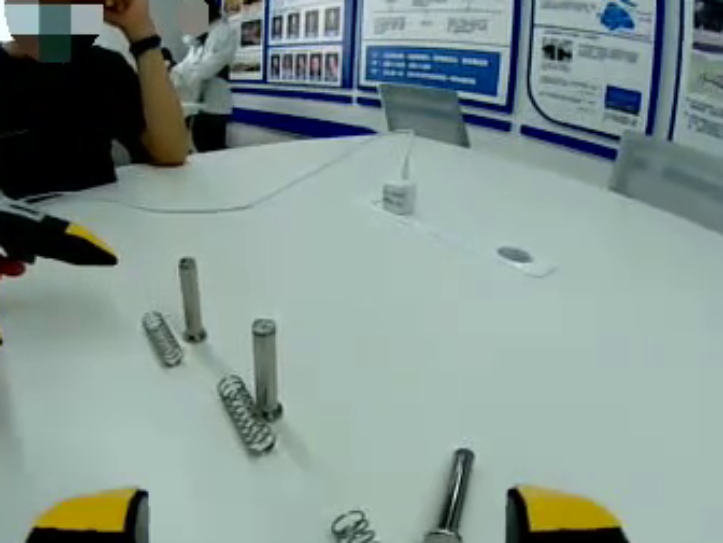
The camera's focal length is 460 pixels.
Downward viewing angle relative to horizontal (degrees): 25
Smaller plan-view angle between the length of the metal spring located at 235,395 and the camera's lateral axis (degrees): 56
